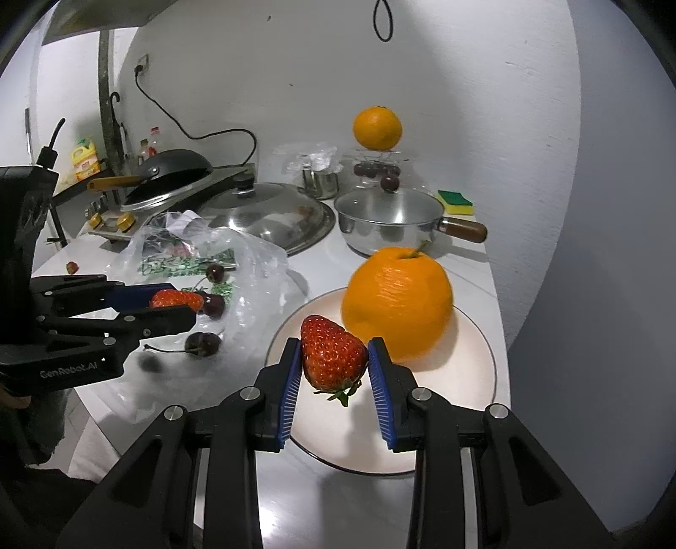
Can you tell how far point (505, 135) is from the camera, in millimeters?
Maybe 433 mm.
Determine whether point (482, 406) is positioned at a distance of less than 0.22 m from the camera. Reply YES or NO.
YES
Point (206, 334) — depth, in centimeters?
It's roughly 21.7 cm from the lens.
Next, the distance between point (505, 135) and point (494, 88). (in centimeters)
About 11.5 cm, straight-line.
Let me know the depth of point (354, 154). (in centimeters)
Close to 47.9 cm.
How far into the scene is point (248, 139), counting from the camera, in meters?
It's 0.671 m away.
